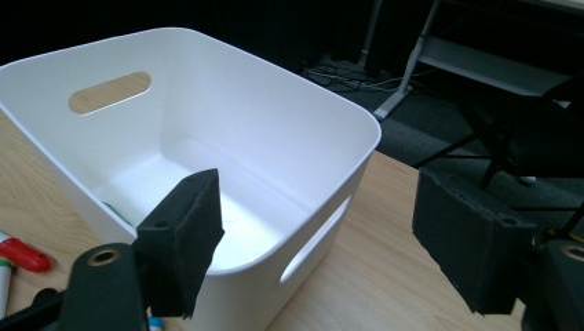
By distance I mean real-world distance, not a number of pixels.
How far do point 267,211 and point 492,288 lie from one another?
0.27 m

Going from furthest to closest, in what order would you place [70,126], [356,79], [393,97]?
[356,79] > [393,97] > [70,126]

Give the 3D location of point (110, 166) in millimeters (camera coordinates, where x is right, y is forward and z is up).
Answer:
(-207, 341, -1)

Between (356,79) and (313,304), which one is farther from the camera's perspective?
(356,79)

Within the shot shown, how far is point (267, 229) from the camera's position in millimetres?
318

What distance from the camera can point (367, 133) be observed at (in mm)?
236

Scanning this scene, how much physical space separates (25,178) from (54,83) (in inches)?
5.56

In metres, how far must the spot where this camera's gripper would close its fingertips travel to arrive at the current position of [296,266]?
0.12

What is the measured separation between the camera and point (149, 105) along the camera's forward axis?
0.34 meters

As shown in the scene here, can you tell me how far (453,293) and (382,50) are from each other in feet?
6.17

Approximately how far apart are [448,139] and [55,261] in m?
1.72

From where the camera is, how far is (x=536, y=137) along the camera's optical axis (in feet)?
3.02

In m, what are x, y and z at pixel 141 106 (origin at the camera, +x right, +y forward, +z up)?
(-0.169, 0.336, 0.066)

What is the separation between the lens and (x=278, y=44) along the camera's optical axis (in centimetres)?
158.7

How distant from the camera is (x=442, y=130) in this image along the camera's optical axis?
1.67 m

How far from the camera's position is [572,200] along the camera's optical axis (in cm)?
136.4

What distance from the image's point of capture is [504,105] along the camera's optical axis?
1053 millimetres

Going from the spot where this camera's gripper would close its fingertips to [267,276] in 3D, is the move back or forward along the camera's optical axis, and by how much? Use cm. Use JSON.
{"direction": "forward", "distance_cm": 4.3}

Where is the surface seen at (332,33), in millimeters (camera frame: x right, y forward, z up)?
(280, 2036, 898)

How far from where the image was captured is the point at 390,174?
0.41 metres

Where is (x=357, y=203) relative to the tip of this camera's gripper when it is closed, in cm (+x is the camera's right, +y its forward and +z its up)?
(7.1, 25.3, -3.9)

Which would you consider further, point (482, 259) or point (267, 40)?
point (267, 40)

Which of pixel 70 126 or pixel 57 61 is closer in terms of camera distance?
pixel 57 61

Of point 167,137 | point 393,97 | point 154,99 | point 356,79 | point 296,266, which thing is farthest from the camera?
point 356,79

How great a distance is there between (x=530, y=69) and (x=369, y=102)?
878 mm

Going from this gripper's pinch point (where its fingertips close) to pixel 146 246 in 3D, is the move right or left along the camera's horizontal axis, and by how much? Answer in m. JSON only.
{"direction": "left", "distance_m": 0.041}

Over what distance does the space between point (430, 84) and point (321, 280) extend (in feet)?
6.59
